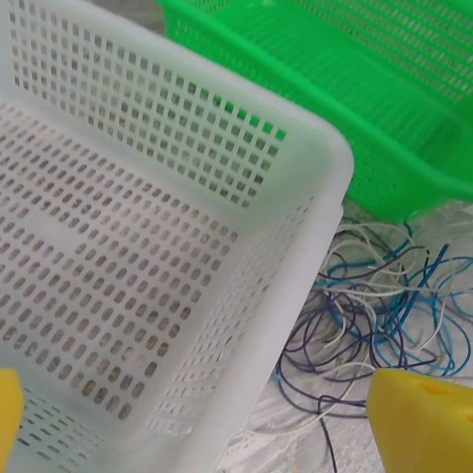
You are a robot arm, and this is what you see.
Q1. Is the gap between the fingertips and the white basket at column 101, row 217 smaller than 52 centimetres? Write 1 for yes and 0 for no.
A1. 1

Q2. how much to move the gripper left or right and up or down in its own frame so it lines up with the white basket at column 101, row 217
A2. left by 7.5 centimetres, down by 4.9 centimetres

